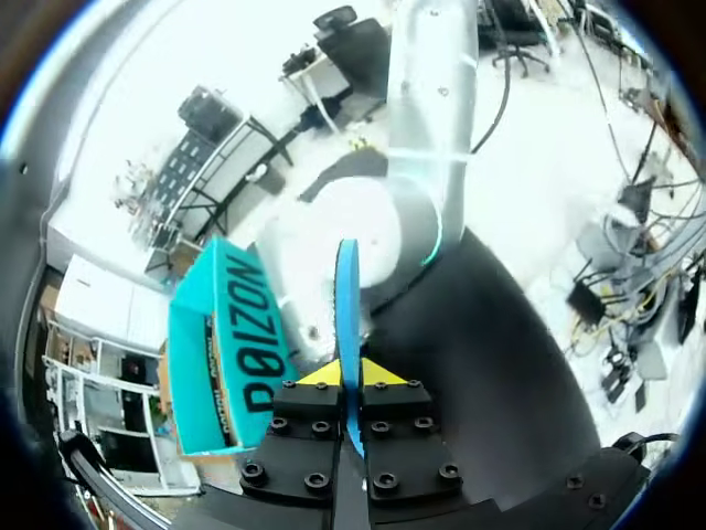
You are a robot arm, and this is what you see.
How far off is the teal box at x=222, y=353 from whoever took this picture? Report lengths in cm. Maybe 28.7 centimeters.
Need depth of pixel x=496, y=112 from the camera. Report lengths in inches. Approximately 47.3 inches.
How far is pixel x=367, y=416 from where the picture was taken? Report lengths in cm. Around 7.4 centimeters.
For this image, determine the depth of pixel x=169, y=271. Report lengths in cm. Around 239.4 centimeters.
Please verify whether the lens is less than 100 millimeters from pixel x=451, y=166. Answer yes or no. No
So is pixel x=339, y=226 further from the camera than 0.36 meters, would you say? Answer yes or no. No
